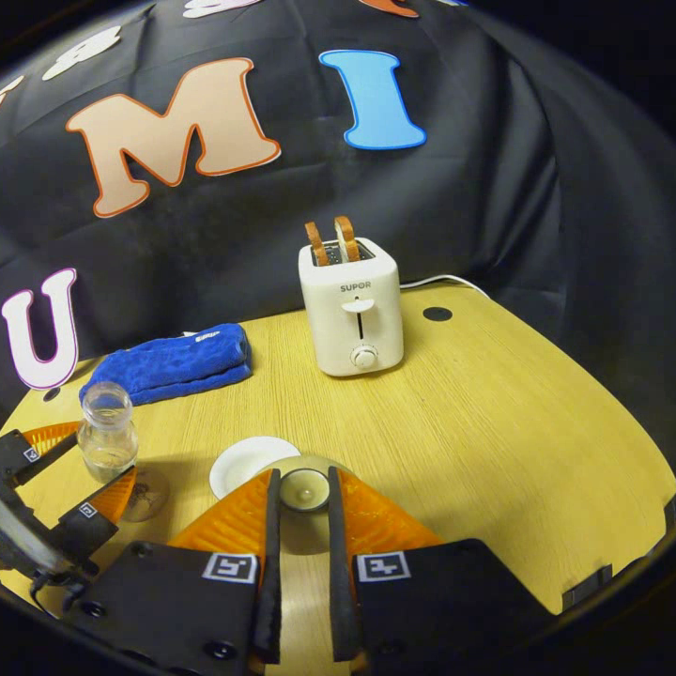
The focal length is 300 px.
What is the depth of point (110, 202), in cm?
44.3
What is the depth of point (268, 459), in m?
0.265
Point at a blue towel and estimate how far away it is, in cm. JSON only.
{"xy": [176, 367], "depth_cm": 47.9}
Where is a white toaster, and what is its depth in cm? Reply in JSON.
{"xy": [351, 287], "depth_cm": 34.7}
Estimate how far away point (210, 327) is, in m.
0.669
